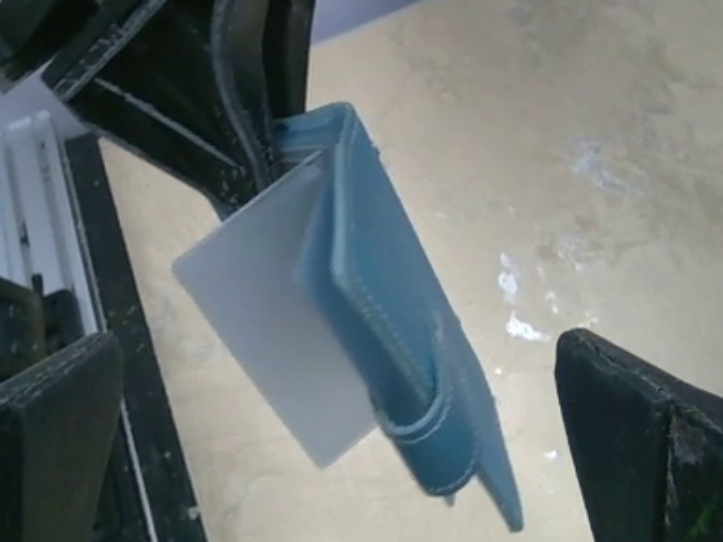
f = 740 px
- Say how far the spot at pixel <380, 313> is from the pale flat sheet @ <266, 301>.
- Roughly 60 mm.
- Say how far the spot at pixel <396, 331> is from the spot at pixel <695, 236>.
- Roughly 426 mm.
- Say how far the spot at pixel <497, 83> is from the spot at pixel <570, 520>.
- Roughly 348 mm.
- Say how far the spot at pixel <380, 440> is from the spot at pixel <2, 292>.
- Roughly 254 mm.
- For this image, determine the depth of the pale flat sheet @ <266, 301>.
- Roughly 210 mm.
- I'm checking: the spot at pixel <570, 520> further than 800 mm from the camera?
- No.
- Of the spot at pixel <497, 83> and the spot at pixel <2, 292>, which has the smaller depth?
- The spot at pixel <2, 292>.
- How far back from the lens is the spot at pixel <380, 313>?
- Roughly 159 mm.
